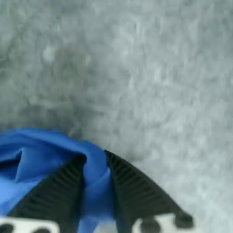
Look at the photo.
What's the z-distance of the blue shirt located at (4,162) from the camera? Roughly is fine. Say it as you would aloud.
Twelve centimetres

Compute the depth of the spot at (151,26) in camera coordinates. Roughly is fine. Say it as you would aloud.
Twelve centimetres

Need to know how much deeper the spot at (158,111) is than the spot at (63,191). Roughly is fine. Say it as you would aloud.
Five centimetres

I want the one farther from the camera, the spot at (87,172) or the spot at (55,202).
The spot at (87,172)

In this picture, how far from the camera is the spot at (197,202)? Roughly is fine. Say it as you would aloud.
Eighteen centimetres

